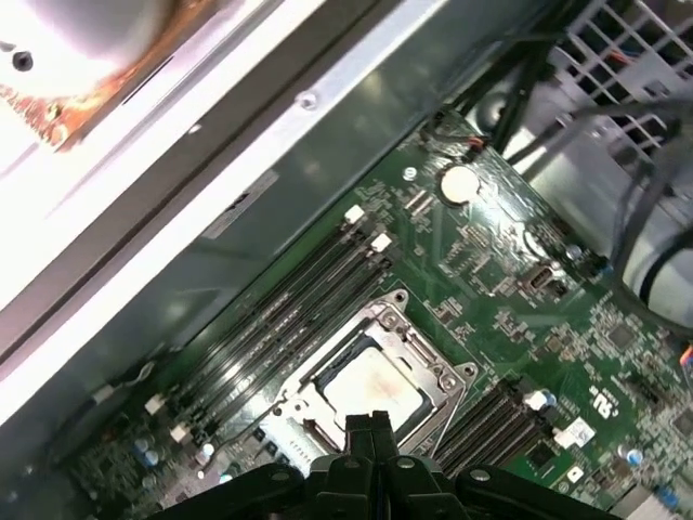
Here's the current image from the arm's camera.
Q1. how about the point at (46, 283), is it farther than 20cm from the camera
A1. no

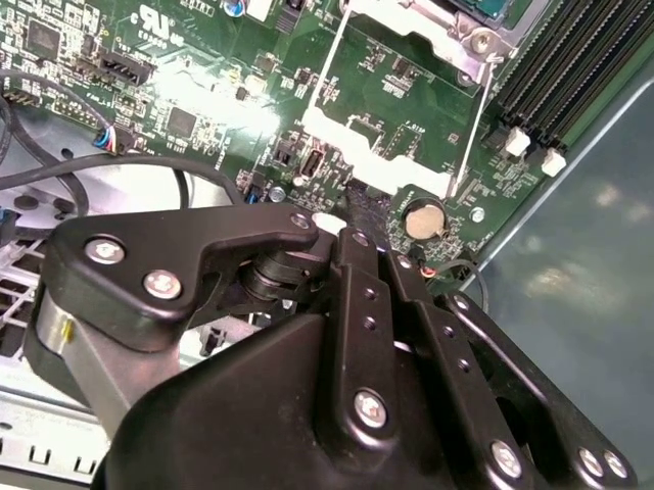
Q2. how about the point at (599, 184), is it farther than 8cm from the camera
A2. yes

